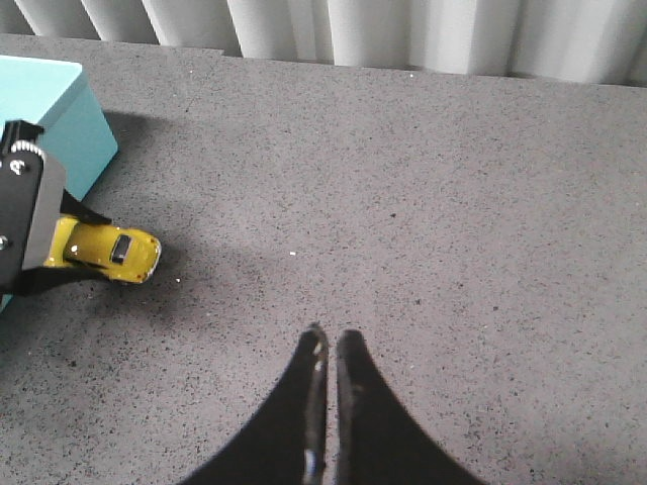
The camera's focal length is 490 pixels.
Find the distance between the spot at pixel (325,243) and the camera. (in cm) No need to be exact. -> 45 cm
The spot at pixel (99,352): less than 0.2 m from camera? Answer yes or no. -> No
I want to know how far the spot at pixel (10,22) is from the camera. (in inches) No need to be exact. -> 30 in
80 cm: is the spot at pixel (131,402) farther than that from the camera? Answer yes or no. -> No
